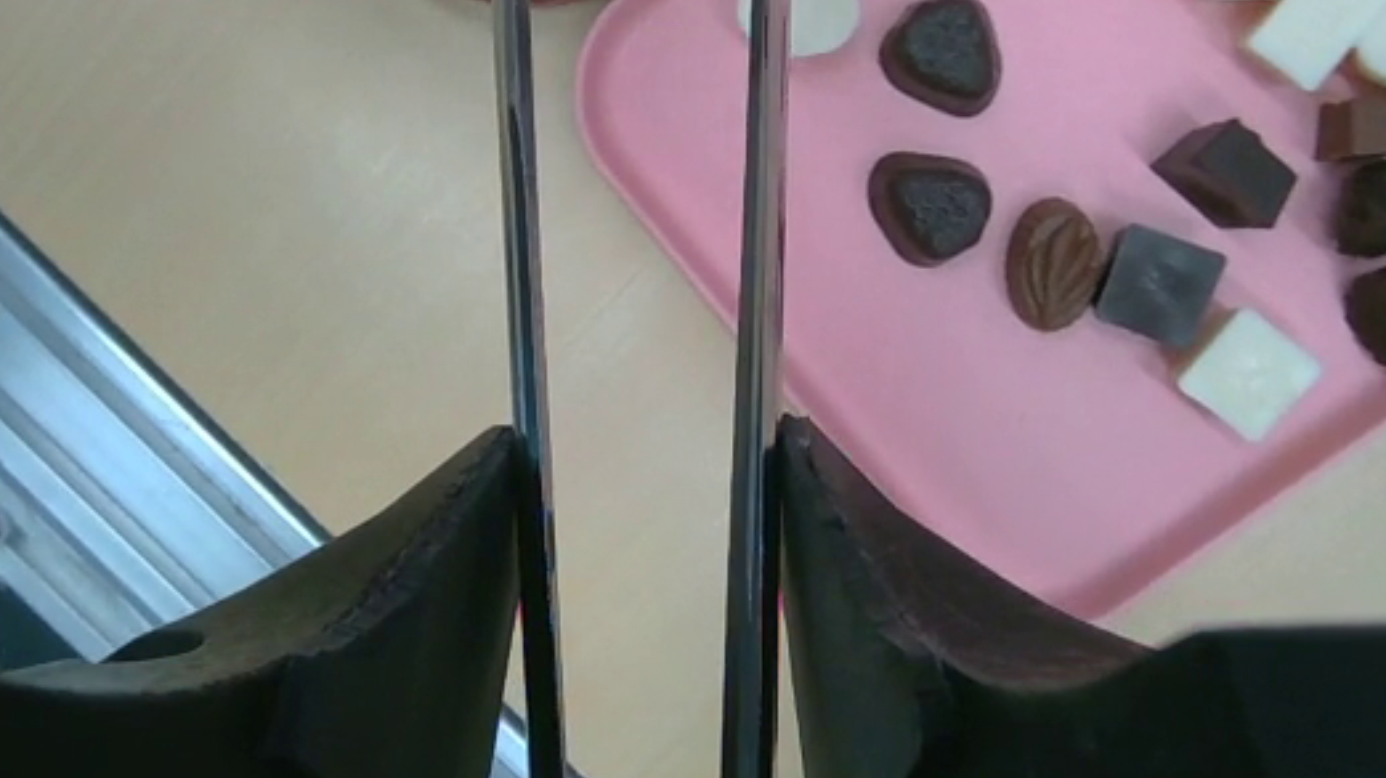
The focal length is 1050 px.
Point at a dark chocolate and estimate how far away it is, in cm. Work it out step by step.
Pixel: (938, 57)
Edge pixels: (897, 24), (999, 75)
Apparent size = sqrt((999 - 897)^2 + (75 - 24)^2) = 114 px
Actual size ≈ 3.0 cm
Depth = focal length * actual size / apparent size = 1050 * 3.0 / 114 = 27.6 cm
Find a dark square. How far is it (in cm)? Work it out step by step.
Pixel: (1164, 277)
Edge pixels: (1110, 268), (1207, 305)
Apparent size = sqrt((1207 - 1110)^2 + (305 - 268)^2) = 104 px
Actual size ≈ 2.7 cm
Depth = focal length * actual size / apparent size = 1050 * 2.7 / 104 = 27.3 cm
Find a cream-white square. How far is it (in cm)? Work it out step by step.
Pixel: (1251, 370)
Edge pixels: (1213, 416), (1286, 335)
Apparent size = sqrt((1286 - 1213)^2 + (416 - 335)^2) = 109 px
Actual size ≈ 2.8 cm
Depth = focal length * actual size / apparent size = 1050 * 2.8 / 109 = 27.0 cm
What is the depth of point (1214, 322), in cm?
27.9
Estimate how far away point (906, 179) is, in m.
0.275
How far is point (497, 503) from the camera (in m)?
0.117
